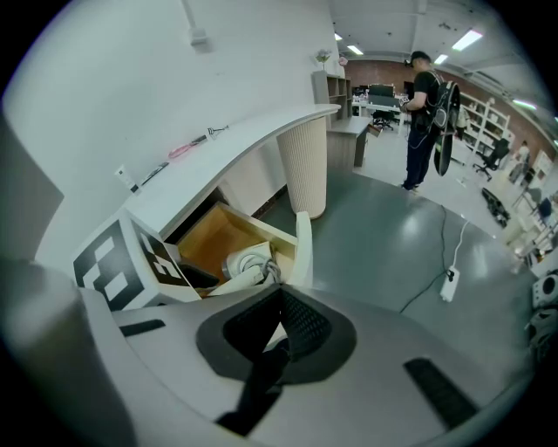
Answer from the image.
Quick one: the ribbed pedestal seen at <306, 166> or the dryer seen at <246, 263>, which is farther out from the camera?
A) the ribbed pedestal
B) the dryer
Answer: A
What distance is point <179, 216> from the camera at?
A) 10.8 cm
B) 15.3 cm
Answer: B
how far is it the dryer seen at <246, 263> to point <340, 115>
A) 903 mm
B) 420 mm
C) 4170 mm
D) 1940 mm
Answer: D
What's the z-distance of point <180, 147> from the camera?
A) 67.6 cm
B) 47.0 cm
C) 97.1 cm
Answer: B
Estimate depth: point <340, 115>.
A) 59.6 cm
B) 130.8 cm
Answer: B
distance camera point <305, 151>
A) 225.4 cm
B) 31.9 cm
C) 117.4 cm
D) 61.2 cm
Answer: D
